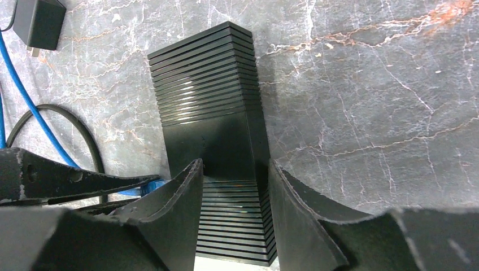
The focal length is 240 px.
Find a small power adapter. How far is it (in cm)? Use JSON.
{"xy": [39, 13], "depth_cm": 23.5}
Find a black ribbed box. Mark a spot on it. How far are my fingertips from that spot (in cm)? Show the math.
Where the fingertips would meet: pixel (236, 164), depth ≈ 14.9 cm
Black ribbed box: pixel (203, 67), depth ≈ 14.3 cm
Ahead = object depth - fingertip depth = 14.3 - 14.9 = -0.6 cm
Right of the fingertips ≈ -1.9 cm
Down from the fingertips ≈ -5.7 cm
Straight-line distance = √(ahead² + right² + down²) = √((-0.6)² + (-1.9)² + (-5.7)²) = 6.0 cm
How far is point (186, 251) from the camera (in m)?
0.093
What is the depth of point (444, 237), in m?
0.032
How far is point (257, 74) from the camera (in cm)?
15.6
